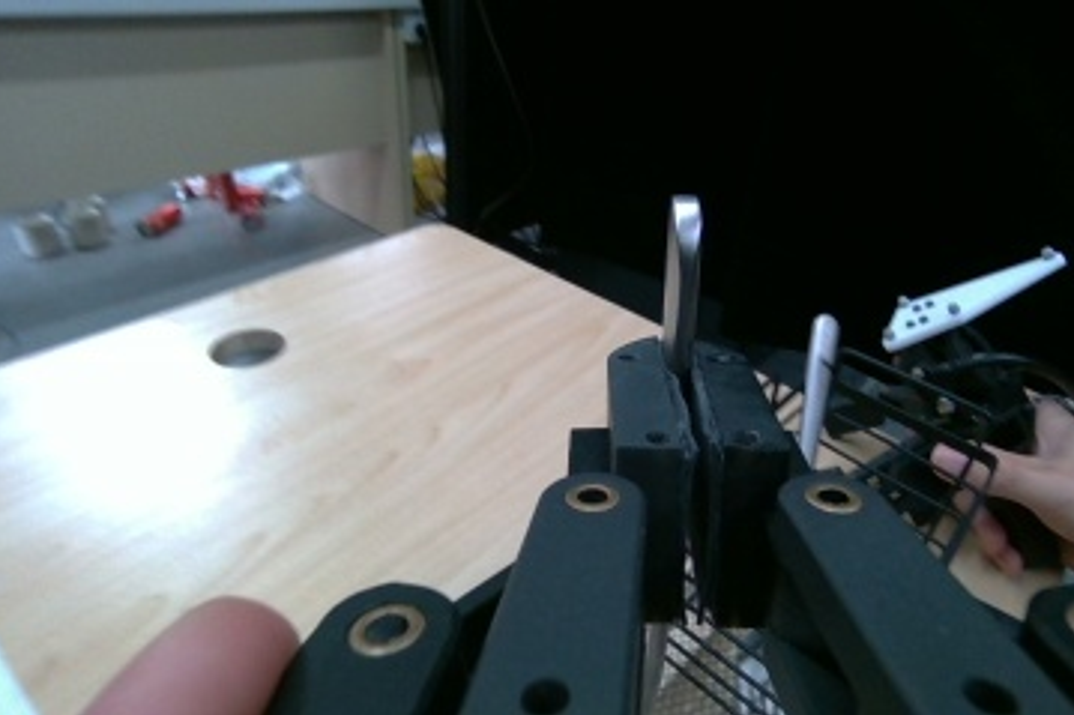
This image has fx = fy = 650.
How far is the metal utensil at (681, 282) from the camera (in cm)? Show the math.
Real span ≈ 2.8 cm
Edges: (676, 372), (686, 196)
Span in pixels = √((686 − 676)² + (372 − 196)²) = 176 px
Distance from the camera = focal length × real span / span in pixels = 650 × 2.8 / 176 = 10.3 cm
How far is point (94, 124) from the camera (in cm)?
135.6
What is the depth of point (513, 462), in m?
0.40
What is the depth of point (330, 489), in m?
0.37
